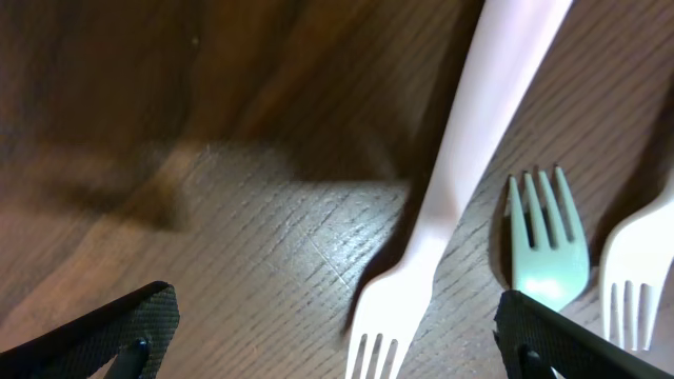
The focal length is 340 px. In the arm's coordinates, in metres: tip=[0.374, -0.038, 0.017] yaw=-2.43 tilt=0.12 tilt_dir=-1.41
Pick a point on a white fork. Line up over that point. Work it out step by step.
White fork: at (518, 25)
Where the gripper would land: (328, 260)
Gap right in the picture ≈ 0.049 m
Gap up in the picture ≈ 0.075 m
Picture right, in the arm's axes = (cos(yaw), sin(yaw)) = (cos(-2.43), sin(-2.43)) = (-0.757, -0.653)
Picture up, in the arm's axes = (-sin(yaw), cos(yaw)) = (0.653, -0.757)
Move = gap right × picture right + gap up × picture up = 0.049 × (-0.757, -0.653) + 0.075 × (0.653, -0.757) = (0.012, -0.089) m
Goal = tip + move = (0.374, -0.038) + (0.012, -0.089) = (0.386, -0.127) m
Length of the move = √(0.012² + (-0.089)²) = 0.090 m
Lined up to begin with (within 0.02 m)? 0.090 ≥ 0.02, so no
